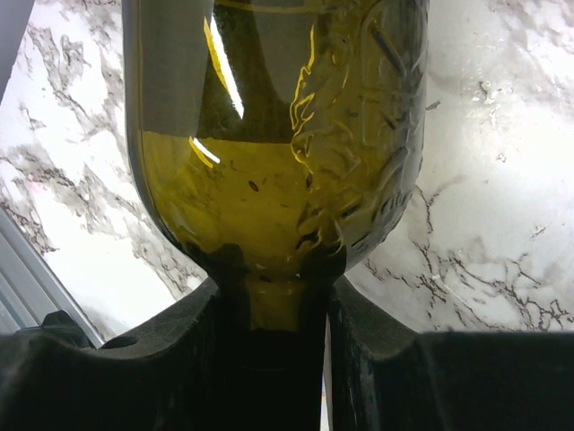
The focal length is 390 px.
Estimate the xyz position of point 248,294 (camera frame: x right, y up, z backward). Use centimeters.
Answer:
(-1.0, -2.0, -9.9)

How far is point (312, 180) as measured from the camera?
0.084m

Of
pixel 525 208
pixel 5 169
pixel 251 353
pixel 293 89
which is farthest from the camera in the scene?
pixel 5 169

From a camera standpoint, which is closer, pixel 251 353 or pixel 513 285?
pixel 251 353

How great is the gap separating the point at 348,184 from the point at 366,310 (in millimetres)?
31

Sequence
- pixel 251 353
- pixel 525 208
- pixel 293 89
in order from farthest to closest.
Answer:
pixel 525 208 > pixel 251 353 > pixel 293 89

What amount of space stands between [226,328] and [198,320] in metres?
0.020

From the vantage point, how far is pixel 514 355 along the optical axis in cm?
3.2

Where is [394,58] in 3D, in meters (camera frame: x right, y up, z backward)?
(0.024, 0.035, -0.087)

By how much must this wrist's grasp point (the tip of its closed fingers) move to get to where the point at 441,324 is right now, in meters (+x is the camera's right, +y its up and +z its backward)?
(0.069, -0.028, -0.018)

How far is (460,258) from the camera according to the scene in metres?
0.161

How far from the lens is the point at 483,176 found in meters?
0.155

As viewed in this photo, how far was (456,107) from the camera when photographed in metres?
0.158

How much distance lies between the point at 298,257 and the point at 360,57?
46 millimetres

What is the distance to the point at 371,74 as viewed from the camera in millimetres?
84

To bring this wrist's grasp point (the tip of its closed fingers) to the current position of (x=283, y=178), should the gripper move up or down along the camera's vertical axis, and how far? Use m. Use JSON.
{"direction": "up", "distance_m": 0.028}

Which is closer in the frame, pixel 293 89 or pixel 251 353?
pixel 293 89

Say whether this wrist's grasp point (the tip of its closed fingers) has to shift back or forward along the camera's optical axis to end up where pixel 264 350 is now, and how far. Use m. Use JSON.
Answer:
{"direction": "back", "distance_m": 0.044}

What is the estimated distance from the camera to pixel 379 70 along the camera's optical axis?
0.085 m

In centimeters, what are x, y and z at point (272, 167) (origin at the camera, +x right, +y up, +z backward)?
(-0.3, 1.0, -8.3)

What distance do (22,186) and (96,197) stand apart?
0.281ft

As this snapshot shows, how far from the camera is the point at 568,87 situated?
14.0cm

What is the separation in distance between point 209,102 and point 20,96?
29.1cm

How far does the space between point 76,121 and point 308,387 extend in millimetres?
246

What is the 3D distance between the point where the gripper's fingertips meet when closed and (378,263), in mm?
53

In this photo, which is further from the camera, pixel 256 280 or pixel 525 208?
pixel 525 208

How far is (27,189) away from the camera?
301mm
